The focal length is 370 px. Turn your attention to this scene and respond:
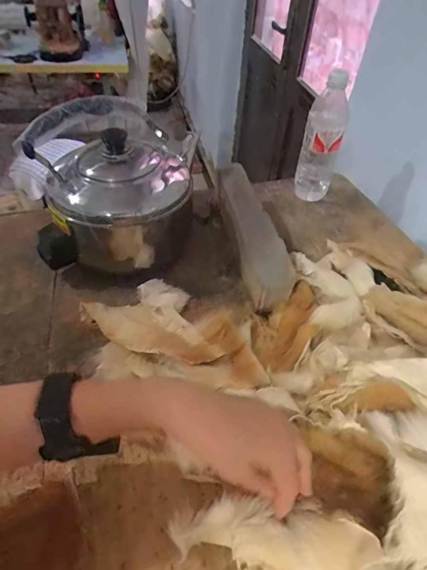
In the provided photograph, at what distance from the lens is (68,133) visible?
0.613m

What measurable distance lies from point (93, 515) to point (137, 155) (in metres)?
0.464

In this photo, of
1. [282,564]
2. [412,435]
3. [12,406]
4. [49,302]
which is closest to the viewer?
[12,406]

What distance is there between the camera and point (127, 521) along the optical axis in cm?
35.7

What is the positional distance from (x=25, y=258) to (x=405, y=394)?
1.890ft

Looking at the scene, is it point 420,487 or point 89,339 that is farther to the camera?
point 89,339

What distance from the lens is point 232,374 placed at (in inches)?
17.93

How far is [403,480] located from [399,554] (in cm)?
6.3

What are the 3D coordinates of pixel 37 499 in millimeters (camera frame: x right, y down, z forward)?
(-174, 212, 366)

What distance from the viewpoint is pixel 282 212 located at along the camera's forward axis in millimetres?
728

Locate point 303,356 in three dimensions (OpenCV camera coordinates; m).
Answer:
(0.115, 0.091, 0.476)

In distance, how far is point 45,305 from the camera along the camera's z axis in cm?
53.7

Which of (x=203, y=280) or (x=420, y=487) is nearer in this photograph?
(x=420, y=487)

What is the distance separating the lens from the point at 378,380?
0.417 m

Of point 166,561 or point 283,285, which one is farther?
point 283,285

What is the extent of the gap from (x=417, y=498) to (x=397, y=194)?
0.585 meters

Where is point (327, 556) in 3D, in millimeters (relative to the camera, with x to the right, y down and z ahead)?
(101, 239, 329)

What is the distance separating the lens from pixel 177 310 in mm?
527

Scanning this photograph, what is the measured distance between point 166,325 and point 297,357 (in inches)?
6.85

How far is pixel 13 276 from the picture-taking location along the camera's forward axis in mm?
579

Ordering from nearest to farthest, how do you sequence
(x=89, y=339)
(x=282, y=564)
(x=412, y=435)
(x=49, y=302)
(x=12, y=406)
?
1. (x=12, y=406)
2. (x=282, y=564)
3. (x=412, y=435)
4. (x=89, y=339)
5. (x=49, y=302)

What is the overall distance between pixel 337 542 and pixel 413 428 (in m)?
0.141

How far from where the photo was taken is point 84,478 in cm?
38.0
